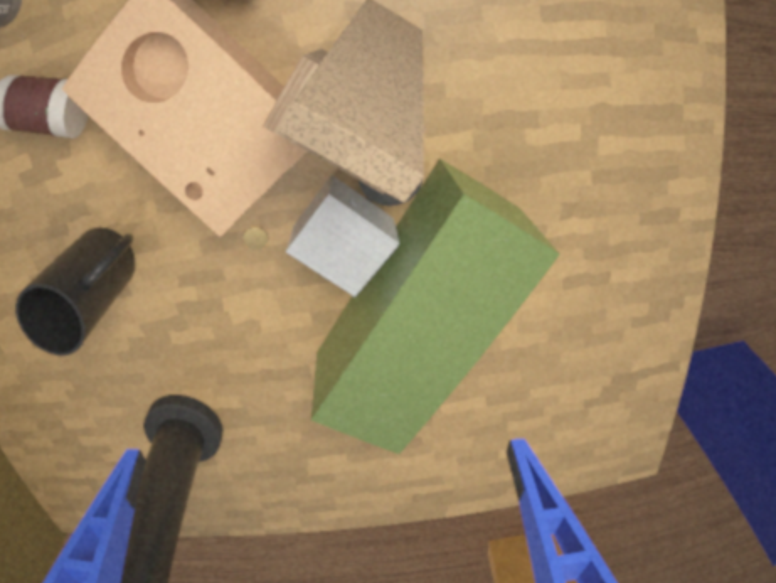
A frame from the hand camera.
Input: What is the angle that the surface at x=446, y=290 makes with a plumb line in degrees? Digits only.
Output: 90
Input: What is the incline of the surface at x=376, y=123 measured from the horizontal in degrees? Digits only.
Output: 76
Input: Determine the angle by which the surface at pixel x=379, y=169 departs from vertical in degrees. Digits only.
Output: 76
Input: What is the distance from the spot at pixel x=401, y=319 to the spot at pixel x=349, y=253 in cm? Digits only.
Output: 6.7
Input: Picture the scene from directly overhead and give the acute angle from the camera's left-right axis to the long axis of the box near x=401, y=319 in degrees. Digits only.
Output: 59
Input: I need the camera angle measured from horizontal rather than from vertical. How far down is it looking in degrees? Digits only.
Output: 62
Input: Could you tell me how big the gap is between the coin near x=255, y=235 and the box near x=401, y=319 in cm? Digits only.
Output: 9.0
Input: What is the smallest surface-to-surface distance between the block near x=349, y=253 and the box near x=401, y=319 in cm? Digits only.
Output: 0.5
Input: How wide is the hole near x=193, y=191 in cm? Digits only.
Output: 1.4
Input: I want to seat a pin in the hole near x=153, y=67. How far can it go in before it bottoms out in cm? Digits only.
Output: 2.4
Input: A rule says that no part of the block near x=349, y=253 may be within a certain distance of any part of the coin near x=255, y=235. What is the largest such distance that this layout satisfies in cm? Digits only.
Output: 2.4
